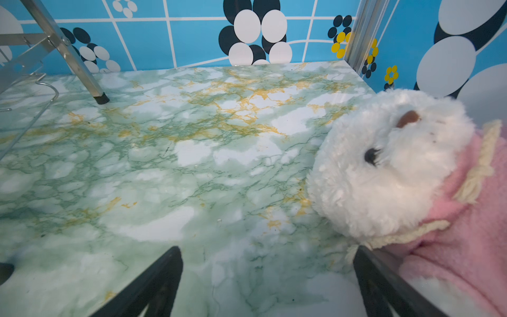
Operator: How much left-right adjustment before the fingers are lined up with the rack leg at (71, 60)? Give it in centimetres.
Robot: left 25.4 centimetres
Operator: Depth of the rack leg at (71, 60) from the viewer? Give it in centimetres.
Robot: 23.1 centimetres
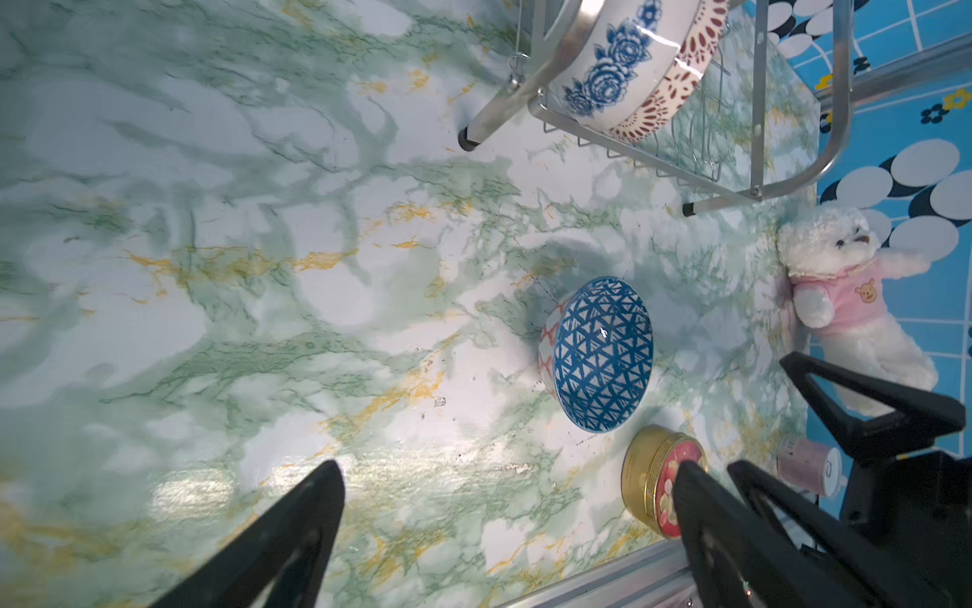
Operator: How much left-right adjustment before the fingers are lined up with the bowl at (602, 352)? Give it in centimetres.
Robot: right 9.8 centimetres
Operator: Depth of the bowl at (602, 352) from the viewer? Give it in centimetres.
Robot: 33.3 centimetres
